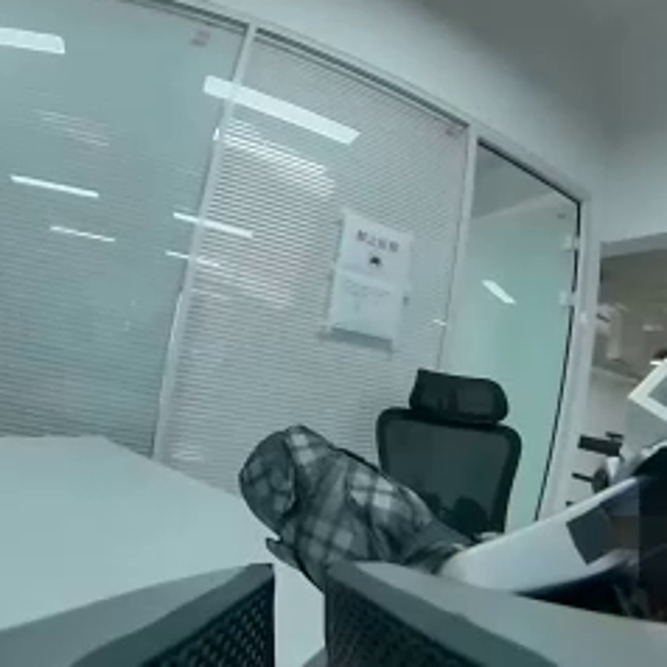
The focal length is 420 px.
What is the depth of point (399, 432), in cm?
128.7
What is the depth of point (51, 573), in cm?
46.0
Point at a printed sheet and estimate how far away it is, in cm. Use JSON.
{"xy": [362, 270], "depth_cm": 157.8}
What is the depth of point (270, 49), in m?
1.414
